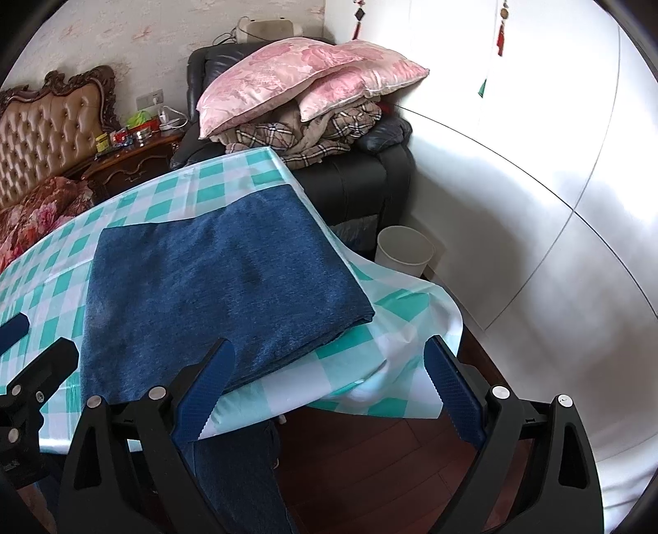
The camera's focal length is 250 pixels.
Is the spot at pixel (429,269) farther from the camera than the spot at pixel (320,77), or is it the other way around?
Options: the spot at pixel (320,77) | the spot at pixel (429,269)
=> the spot at pixel (429,269)
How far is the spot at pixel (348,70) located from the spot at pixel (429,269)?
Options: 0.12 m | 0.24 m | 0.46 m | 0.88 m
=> 0.88 m
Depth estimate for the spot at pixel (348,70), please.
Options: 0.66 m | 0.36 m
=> 0.66 m
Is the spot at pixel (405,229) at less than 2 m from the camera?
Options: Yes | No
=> Yes
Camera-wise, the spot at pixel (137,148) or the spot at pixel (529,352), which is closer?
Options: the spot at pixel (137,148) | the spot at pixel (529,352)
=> the spot at pixel (529,352)
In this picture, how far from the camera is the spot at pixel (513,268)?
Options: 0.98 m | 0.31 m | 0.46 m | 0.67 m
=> 0.67 m
